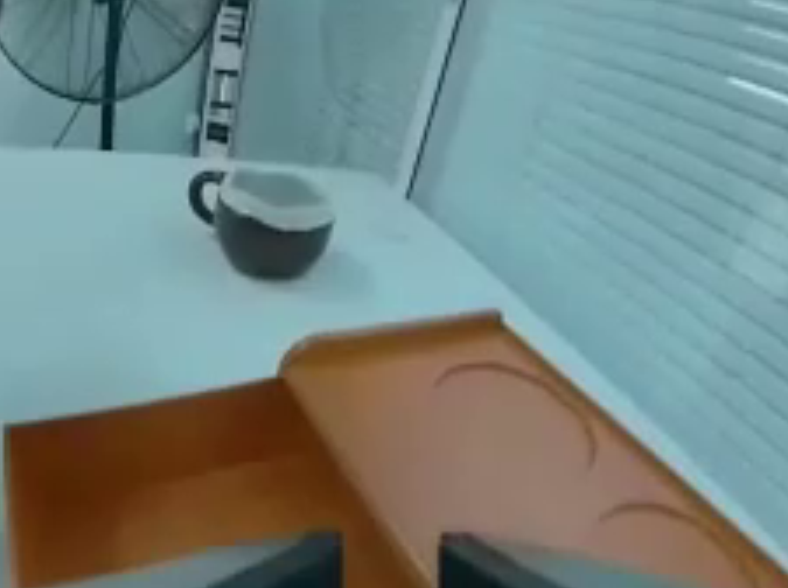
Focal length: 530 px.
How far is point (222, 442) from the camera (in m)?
0.229
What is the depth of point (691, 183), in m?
0.397
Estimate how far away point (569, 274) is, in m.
0.520
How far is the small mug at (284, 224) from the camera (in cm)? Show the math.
Real size ~ 9.4 cm
Edge pixels: (211, 224), (330, 224)
Size in pixels = 330 - 211 = 119 px
Depth = focal length * real size / size in pixels = 530 * 9.4 / 119 = 41.9 cm
